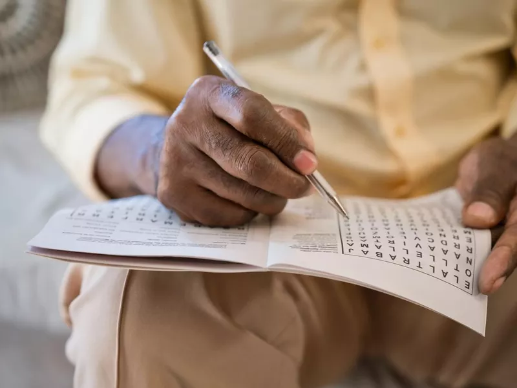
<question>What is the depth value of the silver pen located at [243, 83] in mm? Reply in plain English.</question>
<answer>It's 452 millimetres away.</answer>
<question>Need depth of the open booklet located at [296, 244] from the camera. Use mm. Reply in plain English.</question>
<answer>The depth is 420 millimetres.</answer>
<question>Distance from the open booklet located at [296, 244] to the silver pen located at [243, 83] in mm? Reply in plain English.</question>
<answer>approx 108 millimetres</answer>
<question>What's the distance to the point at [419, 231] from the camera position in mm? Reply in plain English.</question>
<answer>Roughly 438 millimetres from the viewpoint.</answer>
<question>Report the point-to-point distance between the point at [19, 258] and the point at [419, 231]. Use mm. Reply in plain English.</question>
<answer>About 325 millimetres apart.</answer>
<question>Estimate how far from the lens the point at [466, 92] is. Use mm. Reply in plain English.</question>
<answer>It's about 576 millimetres away.</answer>
